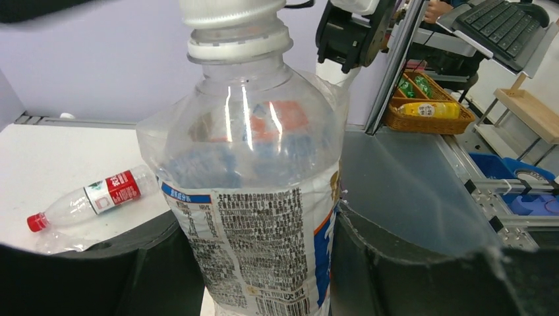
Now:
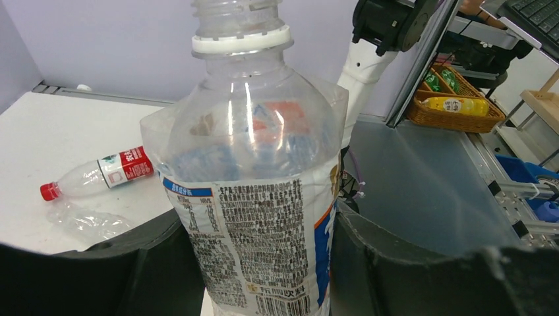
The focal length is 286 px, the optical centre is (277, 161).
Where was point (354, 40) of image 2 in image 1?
[320, 60]
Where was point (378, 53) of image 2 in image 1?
[344, 71]
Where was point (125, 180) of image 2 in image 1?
[112, 205]
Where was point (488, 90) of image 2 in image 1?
[462, 91]
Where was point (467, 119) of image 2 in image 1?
[441, 122]
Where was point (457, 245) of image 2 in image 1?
[439, 244]
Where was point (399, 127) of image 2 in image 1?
[378, 134]
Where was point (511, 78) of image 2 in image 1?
[483, 78]
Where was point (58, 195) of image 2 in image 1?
[46, 226]
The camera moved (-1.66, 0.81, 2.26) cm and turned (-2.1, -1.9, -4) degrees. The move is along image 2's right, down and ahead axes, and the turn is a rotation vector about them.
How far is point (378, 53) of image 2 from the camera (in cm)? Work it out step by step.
In image 1: (344, 71)
Lens distortion: small
With the camera's turn undone = (344, 71) rotated by (2.1, 1.9, 4) degrees = (362, 64)
Disparity in x = 362 - 378 = -16 px
Pixels from centre = 362 - 277 = 85 px
Depth = (focal length * move right - pixels from centre * move ahead) / disparity = (286 * (-1.66) - 85 * 2.26) / (-16) = (-474.76 - 192.1) / (-16) = -666.86 / (-16) = 41.7 cm
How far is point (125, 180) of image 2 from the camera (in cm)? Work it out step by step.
In image 1: (112, 205)
Lens distortion: small
With the camera's turn undone = (112, 205) rotated by (2.1, 1.9, 4) degrees = (123, 183)
Disparity in y = 183 - 180 = 3 px, too small to triangulate
Depth: about 57.7 cm
